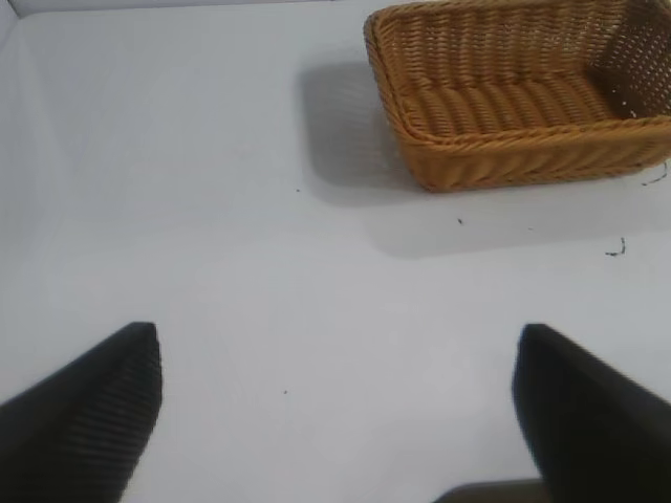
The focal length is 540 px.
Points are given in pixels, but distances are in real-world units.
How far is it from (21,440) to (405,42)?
0.464 m

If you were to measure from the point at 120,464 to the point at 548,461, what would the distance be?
3.28 inches

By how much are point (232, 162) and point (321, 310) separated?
164 mm

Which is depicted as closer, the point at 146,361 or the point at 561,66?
the point at 146,361

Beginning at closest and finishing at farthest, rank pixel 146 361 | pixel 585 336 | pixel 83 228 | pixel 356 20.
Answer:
1. pixel 146 361
2. pixel 585 336
3. pixel 83 228
4. pixel 356 20

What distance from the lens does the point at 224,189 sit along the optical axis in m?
0.443

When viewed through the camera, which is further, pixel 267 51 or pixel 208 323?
pixel 267 51

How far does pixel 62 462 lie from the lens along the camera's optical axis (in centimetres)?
8.2

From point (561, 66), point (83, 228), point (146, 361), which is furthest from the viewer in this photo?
point (561, 66)

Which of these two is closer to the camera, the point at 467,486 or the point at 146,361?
the point at 146,361

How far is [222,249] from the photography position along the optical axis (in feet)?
1.330

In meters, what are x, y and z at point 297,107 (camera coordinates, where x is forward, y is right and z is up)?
(0.505, -0.042, 0.121)

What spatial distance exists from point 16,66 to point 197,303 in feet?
1.151

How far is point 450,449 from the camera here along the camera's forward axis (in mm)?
319

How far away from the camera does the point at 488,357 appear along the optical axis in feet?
1.157

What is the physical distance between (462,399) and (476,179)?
16.9 cm

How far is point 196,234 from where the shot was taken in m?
0.415

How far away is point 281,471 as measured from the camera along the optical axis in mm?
312

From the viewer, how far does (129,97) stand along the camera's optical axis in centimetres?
51.2

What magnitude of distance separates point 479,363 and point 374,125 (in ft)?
0.774

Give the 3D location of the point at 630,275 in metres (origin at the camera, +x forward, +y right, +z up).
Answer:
(0.393, 0.208, -0.027)

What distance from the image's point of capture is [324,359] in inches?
13.86

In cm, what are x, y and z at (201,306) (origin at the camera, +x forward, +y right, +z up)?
(37.8, -9.8, -4.8)
